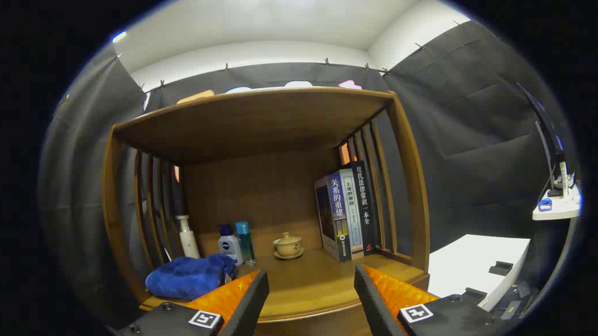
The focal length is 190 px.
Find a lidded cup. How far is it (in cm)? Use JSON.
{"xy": [288, 245], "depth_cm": 49.5}
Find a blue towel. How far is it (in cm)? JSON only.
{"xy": [189, 276], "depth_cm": 25.5}
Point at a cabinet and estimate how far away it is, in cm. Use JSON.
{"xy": [281, 302], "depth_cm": 26.7}
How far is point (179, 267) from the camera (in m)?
0.30
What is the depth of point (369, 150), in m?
0.42
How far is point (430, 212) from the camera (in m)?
1.02
